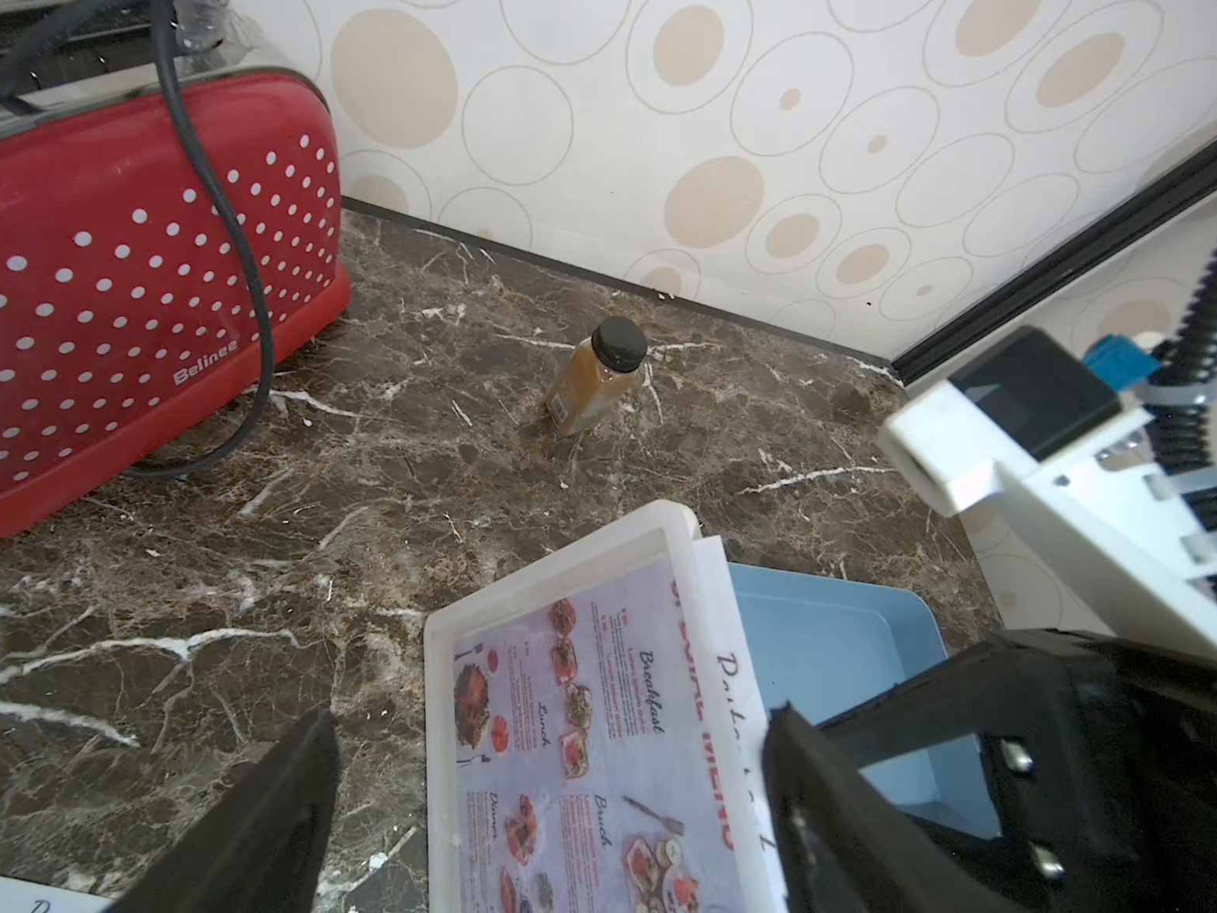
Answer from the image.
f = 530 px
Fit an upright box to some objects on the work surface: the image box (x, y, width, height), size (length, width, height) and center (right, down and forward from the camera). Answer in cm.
1. spice bottle: [546, 316, 102, 120]; [4.4, 4.1, 10.7]; [-1.4, -5.5, 43.9] cm

